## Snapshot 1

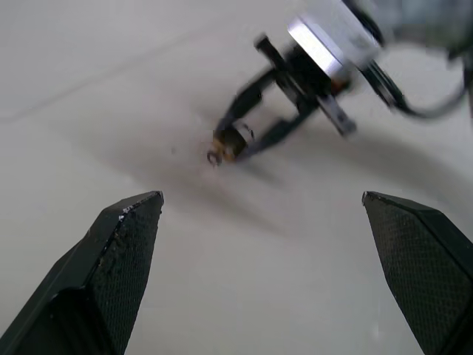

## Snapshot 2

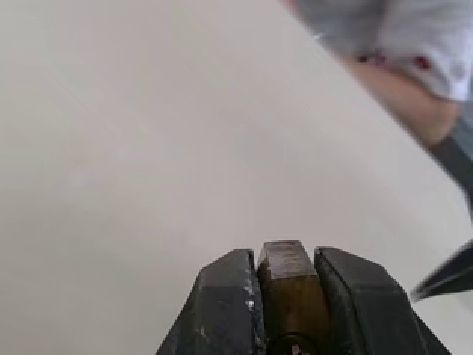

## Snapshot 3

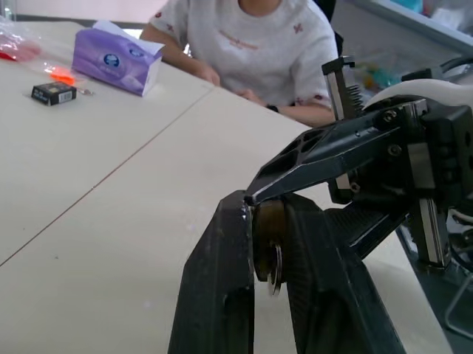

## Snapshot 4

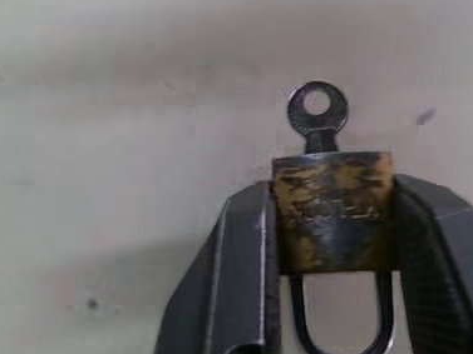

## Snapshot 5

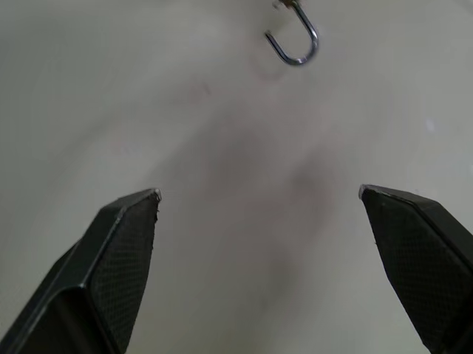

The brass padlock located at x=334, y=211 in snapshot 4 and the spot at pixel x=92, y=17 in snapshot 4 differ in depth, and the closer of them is the brass padlock located at x=334, y=211 in snapshot 4.
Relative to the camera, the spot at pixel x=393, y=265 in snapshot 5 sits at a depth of 8.3 centimeters.
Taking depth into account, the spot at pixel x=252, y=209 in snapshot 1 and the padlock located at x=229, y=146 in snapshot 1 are 5.3 centimeters apart.
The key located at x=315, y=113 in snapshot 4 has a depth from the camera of 11.4 centimeters.
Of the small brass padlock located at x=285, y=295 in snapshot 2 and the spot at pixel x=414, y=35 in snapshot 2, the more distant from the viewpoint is the spot at pixel x=414, y=35 in snapshot 2.
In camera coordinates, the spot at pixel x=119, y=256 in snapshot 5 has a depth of 6.7 centimeters.
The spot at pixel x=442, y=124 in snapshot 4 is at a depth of 12.4 centimeters.
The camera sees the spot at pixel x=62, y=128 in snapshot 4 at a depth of 11.2 centimeters.
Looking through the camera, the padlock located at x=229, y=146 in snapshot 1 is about 23.2 centimeters away.
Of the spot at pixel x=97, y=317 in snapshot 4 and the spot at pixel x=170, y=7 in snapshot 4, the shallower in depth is the spot at pixel x=97, y=317 in snapshot 4.
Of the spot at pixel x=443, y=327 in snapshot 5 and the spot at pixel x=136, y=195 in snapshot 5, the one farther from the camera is the spot at pixel x=136, y=195 in snapshot 5.
